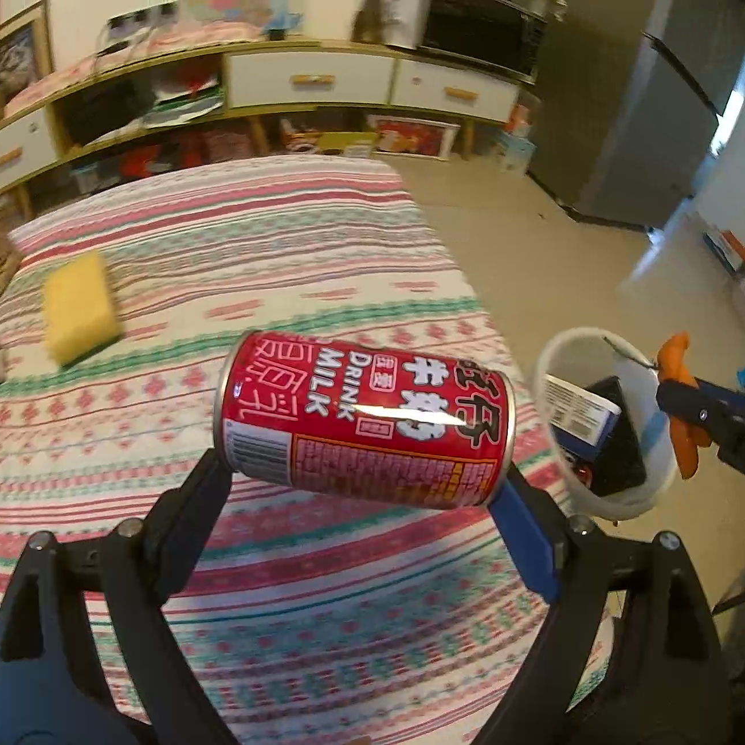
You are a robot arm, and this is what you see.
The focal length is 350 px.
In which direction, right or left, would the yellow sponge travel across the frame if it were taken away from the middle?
Left.
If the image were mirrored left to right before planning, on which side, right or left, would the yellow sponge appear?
Right.
